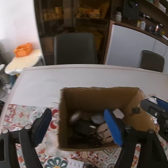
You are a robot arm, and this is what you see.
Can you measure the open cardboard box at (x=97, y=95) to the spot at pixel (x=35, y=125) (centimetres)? Roughly 19.1 centimetres in a straight line.
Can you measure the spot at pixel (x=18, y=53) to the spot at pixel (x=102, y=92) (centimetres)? Roughly 146.0 centimetres in a straight line.
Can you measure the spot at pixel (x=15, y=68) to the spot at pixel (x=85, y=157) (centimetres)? Roughly 127.6 centimetres in a straight line.
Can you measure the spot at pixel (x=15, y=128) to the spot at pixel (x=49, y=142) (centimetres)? Roughly 16.8 centimetres in a straight line.
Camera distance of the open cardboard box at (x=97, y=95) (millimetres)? 236 millimetres.
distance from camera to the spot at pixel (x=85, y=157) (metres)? It's roughly 0.213 metres from the lens.
